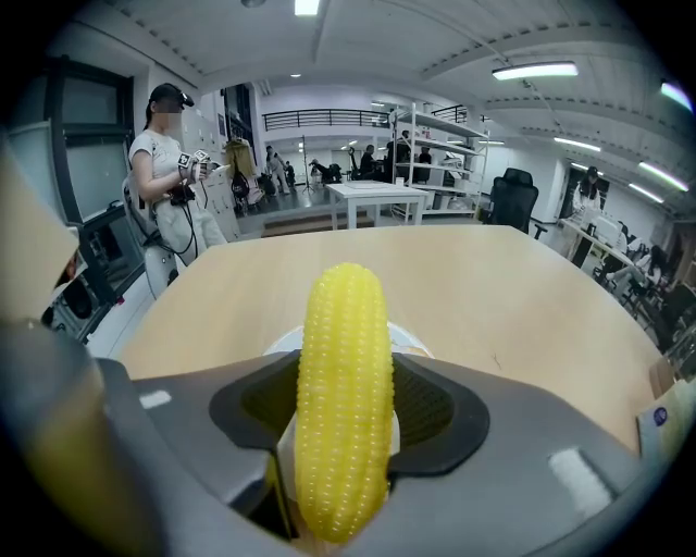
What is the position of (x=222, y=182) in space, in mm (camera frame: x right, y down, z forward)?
(-1707, -1175, 1699)

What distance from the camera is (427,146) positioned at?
235.9cm

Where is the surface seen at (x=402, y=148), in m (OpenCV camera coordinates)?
(0.951, -2.196, 2.479)

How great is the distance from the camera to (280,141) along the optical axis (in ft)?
14.469

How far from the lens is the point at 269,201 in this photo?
11.104 ft

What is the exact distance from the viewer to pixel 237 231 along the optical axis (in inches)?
85.65

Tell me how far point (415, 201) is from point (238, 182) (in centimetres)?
295.6

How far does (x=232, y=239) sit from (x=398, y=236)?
2386mm

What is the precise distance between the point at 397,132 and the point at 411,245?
3188mm

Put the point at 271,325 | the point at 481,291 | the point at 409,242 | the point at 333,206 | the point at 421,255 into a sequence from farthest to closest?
the point at 333,206
the point at 409,242
the point at 421,255
the point at 481,291
the point at 271,325

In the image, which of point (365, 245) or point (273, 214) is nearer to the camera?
point (365, 245)

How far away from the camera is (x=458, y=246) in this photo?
0.315 meters

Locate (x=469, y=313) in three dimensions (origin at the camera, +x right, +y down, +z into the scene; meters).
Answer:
(0.145, 0.053, 0.170)

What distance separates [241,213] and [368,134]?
17.575ft

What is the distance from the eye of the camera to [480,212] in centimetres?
293.0

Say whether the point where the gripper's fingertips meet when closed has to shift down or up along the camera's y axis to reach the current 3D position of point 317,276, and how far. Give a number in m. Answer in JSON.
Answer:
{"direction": "up", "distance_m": 0.043}

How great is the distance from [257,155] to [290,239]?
6.562 m

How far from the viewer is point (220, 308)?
18.9 centimetres

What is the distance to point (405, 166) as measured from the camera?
269.8 cm

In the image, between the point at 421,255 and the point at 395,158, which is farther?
the point at 395,158

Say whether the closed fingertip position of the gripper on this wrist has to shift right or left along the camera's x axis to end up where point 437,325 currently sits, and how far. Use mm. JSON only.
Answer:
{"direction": "right", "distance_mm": 103}

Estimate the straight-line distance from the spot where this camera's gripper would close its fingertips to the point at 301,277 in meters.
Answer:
0.157

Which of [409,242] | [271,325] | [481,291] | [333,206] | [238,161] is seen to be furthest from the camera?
[238,161]

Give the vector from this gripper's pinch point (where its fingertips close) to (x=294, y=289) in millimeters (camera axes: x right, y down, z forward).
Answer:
(-71, -25, 114)

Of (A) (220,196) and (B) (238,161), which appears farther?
(B) (238,161)

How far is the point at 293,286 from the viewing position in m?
0.227

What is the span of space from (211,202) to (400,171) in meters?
3.066
